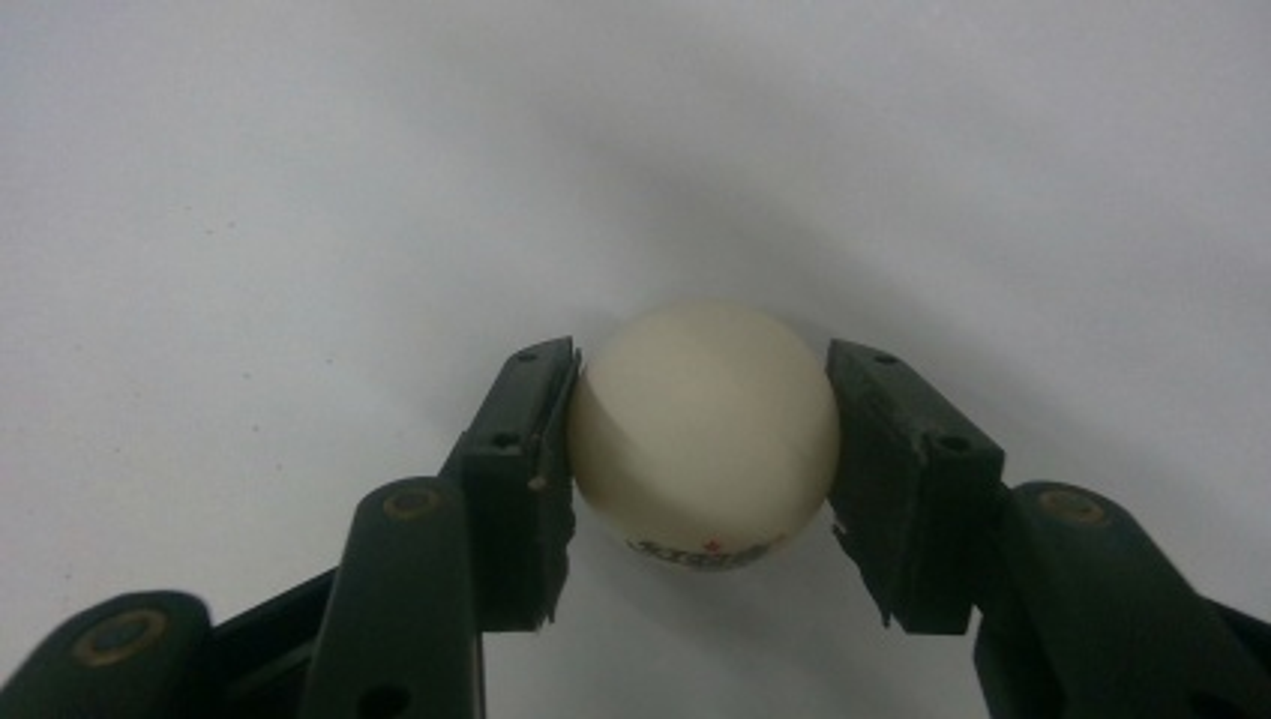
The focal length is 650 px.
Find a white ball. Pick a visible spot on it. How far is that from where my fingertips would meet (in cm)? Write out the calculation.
Where the fingertips would meet: pixel (686, 396), depth ≈ 11.2 cm
White ball: pixel (705, 441), depth ≈ 7.5 cm
Ahead = object depth − fingertip depth = 7.5 − 11.2 = -3.7 cm
Right of the fingertips ≈ -0.1 cm
Down from the fingertips ≈ 0.3 cm
Total distance = √(ahead² + right² + down²) = √((-3.7)² + (-0.1)² + 0.3²) = 3.7 cm
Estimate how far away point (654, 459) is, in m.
0.075
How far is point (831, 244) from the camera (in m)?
0.133
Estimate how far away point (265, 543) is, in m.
0.123
